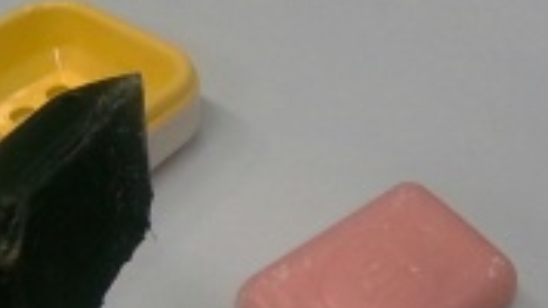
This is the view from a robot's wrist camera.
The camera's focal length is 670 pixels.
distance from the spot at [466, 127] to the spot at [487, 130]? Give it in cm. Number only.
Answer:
1.0
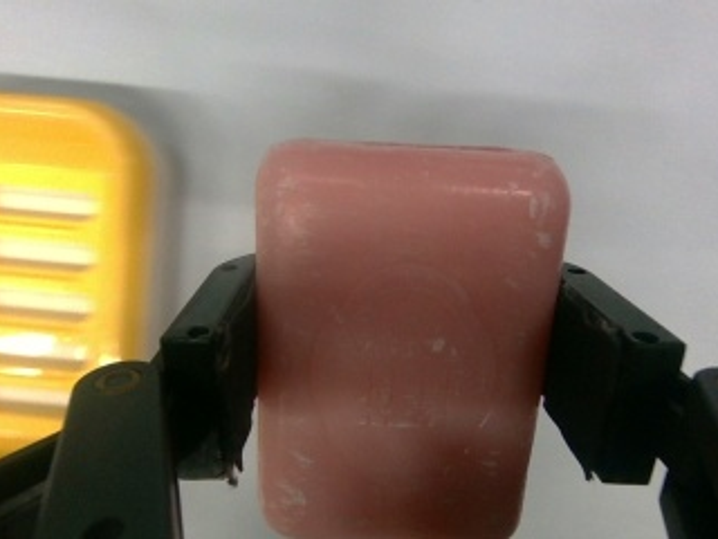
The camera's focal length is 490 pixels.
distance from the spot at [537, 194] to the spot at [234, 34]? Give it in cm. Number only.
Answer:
13.7
